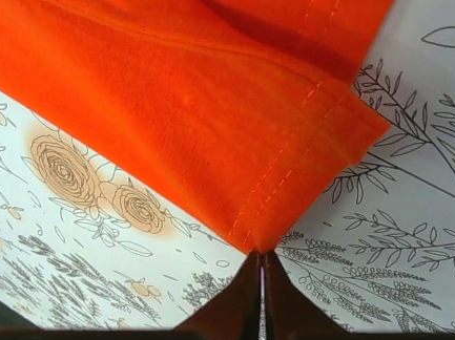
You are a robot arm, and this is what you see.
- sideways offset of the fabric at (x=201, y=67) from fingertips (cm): left by 1.8
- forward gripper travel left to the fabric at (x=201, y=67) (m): 0.027
